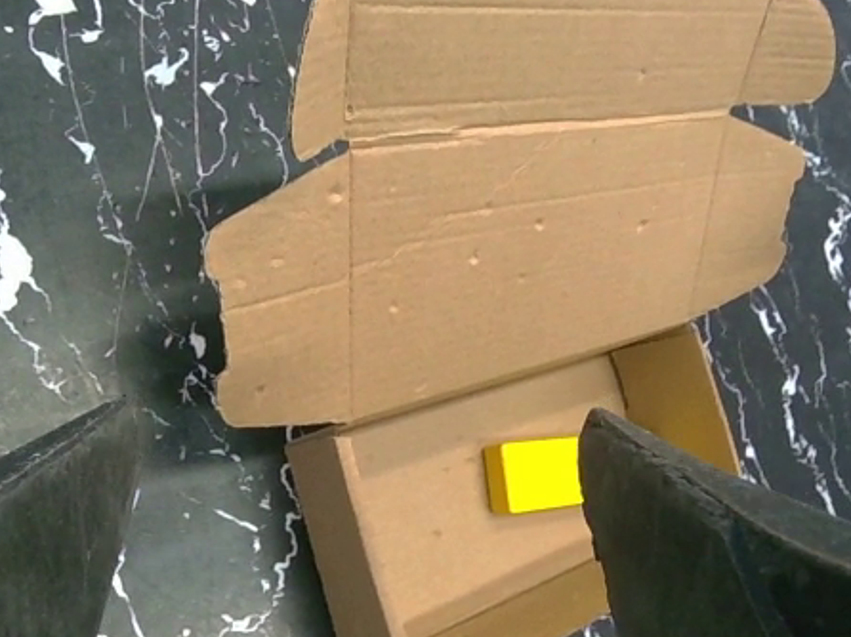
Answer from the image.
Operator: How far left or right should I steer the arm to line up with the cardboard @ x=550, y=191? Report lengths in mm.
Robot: My estimate is 64mm to the right.
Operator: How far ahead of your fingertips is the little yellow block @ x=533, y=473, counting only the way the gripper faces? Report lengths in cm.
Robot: 7.6cm or so.
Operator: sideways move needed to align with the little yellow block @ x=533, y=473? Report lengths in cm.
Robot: It comes to 7.2cm to the right.
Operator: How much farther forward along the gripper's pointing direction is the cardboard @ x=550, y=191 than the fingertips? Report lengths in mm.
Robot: 118mm ahead.
